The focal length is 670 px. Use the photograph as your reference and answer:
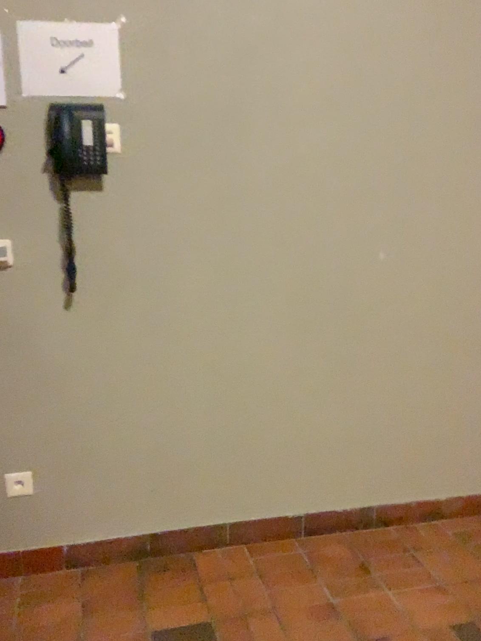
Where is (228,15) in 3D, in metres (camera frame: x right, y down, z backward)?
(-0.04, -0.96, -2.14)

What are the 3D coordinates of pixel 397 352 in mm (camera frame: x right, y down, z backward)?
(597, 123, -2560)

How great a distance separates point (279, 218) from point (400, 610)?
4.45 feet

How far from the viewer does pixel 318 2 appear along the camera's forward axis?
2196mm

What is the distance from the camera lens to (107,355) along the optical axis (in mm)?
2286

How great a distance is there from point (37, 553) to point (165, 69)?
171cm

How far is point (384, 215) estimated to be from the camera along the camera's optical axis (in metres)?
2.42

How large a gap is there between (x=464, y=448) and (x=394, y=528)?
0.44 metres

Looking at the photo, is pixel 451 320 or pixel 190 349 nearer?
pixel 190 349

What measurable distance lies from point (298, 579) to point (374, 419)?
66 cm

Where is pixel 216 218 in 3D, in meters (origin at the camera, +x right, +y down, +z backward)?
(-0.08, -0.34, -2.27)

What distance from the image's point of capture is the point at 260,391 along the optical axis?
2452 millimetres

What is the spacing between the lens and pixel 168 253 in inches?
89.0

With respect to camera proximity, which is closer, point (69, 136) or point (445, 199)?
point (69, 136)

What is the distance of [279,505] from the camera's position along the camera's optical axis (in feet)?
8.48

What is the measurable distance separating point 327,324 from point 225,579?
97 centimetres

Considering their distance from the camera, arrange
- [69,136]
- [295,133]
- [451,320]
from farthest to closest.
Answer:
[451,320]
[295,133]
[69,136]

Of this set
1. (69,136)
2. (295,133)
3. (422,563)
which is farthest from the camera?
(422,563)

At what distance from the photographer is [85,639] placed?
202 cm

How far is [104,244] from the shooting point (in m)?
2.20

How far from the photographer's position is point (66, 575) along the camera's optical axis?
7.60 feet

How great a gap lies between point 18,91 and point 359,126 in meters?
1.11

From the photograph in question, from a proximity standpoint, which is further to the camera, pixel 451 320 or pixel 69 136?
pixel 451 320
